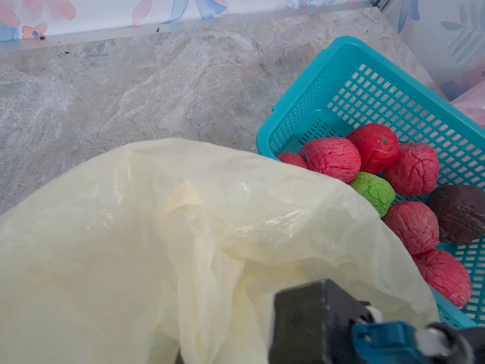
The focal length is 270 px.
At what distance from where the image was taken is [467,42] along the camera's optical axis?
0.64 metres

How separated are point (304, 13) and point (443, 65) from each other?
32.6 centimetres

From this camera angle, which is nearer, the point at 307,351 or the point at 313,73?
the point at 307,351

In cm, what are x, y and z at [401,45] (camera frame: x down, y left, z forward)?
(-27.1, -32.9, 65.6)

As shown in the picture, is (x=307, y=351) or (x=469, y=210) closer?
(x=307, y=351)

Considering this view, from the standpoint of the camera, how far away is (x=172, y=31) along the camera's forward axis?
467mm

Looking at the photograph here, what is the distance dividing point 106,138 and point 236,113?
0.20 meters

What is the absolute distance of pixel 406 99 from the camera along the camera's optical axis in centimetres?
43.8

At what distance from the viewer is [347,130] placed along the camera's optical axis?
490mm

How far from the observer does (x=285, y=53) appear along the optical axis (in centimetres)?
53.2

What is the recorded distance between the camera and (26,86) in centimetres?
33.9

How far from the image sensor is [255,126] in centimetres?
44.2

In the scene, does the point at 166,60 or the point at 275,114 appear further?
the point at 166,60

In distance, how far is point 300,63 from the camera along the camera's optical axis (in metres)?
0.54

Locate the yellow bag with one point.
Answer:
[87, 257]

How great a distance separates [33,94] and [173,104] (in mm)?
195

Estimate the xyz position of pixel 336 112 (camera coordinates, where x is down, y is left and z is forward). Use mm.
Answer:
(-107, -150, 487)
